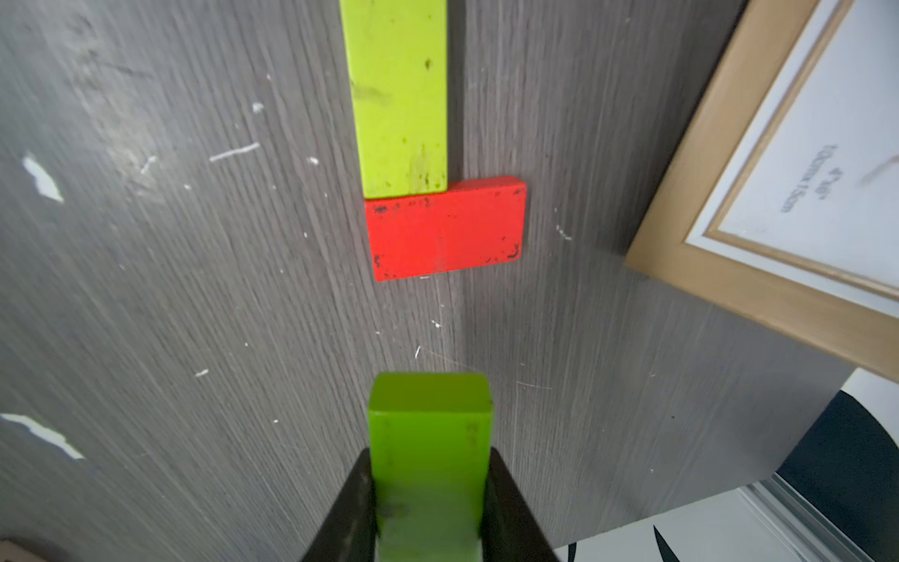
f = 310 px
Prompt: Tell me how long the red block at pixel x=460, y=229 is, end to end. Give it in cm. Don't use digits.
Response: Six centimetres.

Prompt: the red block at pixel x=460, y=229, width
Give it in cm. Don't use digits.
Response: Three centimetres.

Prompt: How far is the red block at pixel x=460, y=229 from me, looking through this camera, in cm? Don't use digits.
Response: Twelve centimetres.

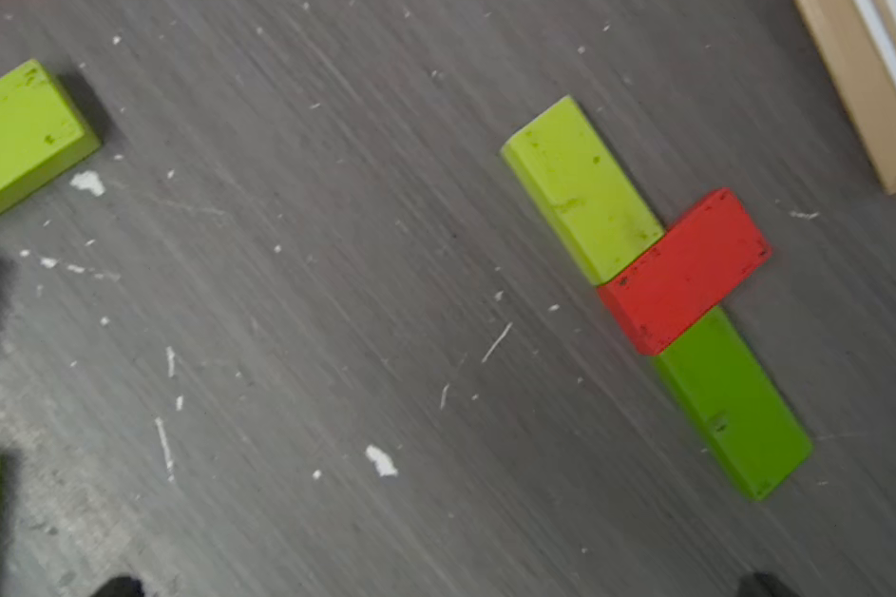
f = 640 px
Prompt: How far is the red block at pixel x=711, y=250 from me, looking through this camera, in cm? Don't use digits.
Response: Twenty-three centimetres.

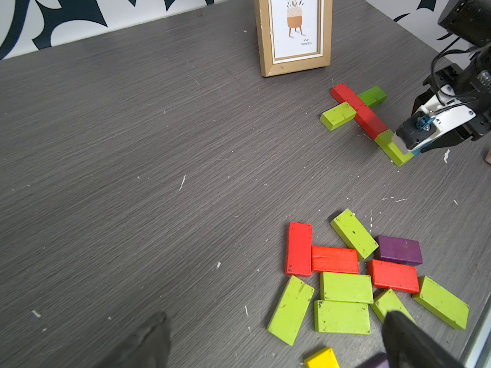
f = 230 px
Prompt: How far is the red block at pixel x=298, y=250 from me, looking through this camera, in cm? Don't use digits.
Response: Twenty-eight centimetres.

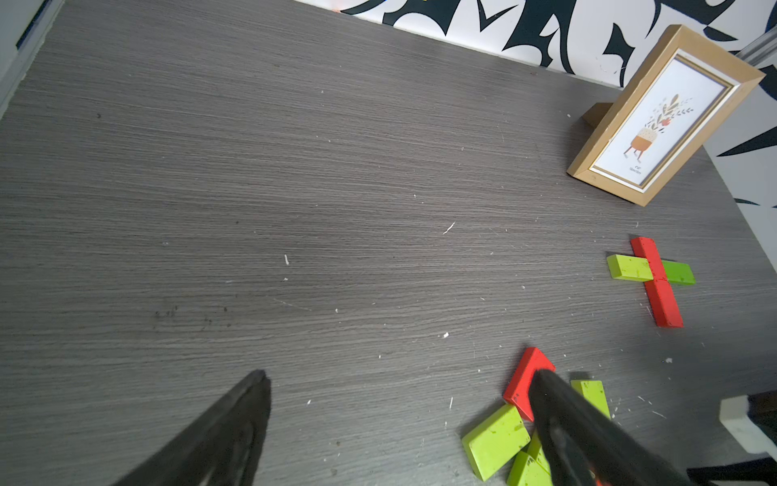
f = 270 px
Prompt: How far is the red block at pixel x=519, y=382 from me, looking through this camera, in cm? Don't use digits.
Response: Twenty-seven centimetres.

